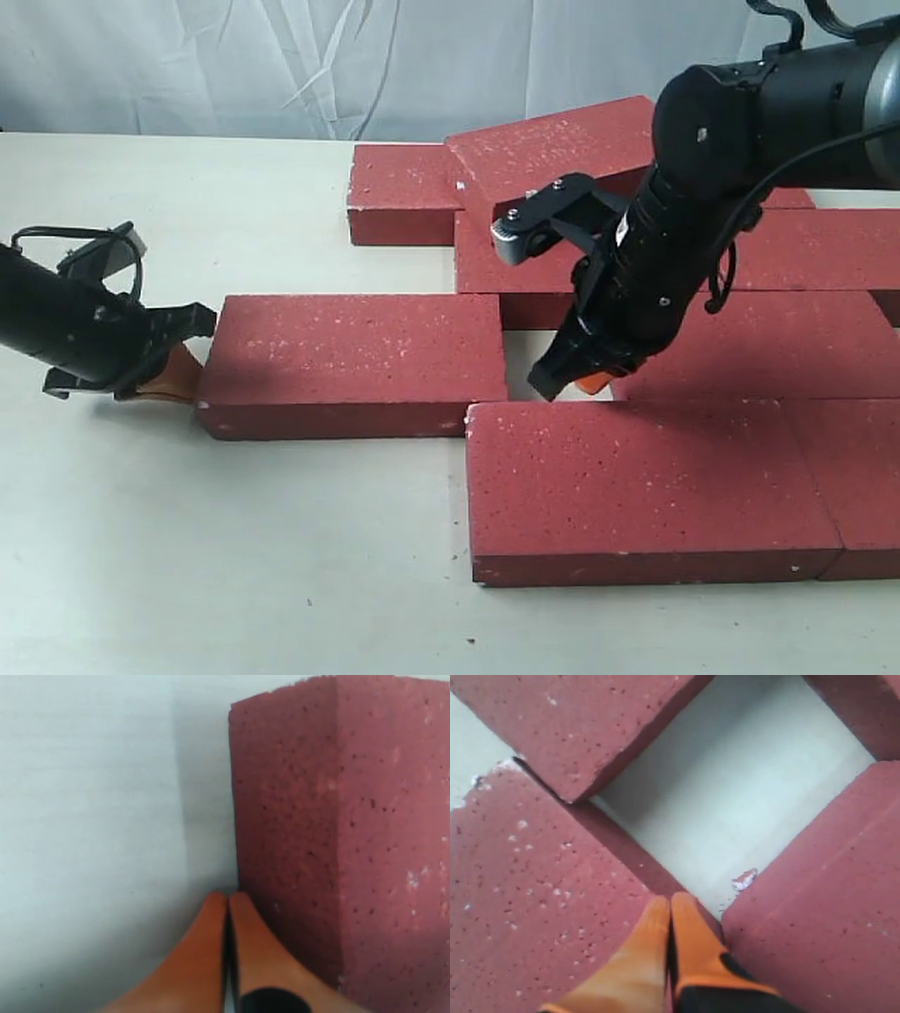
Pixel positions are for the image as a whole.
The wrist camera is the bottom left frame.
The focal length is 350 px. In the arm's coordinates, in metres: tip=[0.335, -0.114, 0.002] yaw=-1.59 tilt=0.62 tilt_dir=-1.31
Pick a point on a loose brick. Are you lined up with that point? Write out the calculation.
Loose brick: pixel (338, 851)
Going straight down, the gripper lands at: (228, 920)
Error right in the image ≈ 0.002 m
Error up in the image ≈ 0.034 m
Image right, in the arm's axes = (cos(yaw), sin(yaw)) = (cos(-1.59), sin(-1.59)) = (-0.019, -1.000)
Image up, in the arm's axes = (-sin(yaw), cos(yaw)) = (1.000, -0.019)
Move = error right * image right + error up * image up = 0.002 * (-0.019, -1.000) + 0.034 * (1.000, -0.019) = (0.034, -0.003) m
Goal = tip + move = (0.335, -0.114) + (0.034, -0.003) = (0.369, -0.117) m
Distance to move = sqrt(0.034^2 + (-0.003)^2) = 0.034 m
Lined up (within 0.02 m)? 0.034 >= 0.02, so no
